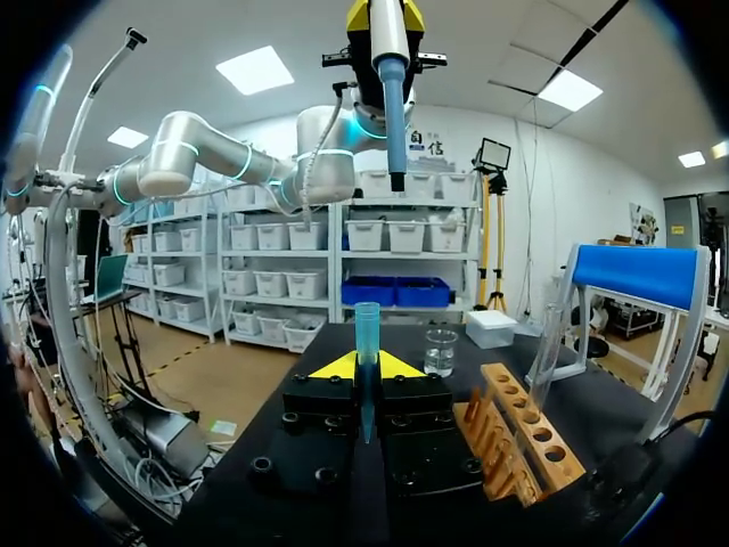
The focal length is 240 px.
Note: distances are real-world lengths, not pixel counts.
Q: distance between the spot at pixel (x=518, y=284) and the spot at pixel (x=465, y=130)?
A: It's about 1.81 m.
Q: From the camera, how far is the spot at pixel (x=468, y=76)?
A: The depth is 1.60 m.
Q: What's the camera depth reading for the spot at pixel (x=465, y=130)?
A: Around 2.23 m.
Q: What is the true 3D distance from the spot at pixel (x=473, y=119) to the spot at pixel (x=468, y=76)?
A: The distance is about 0.66 m.
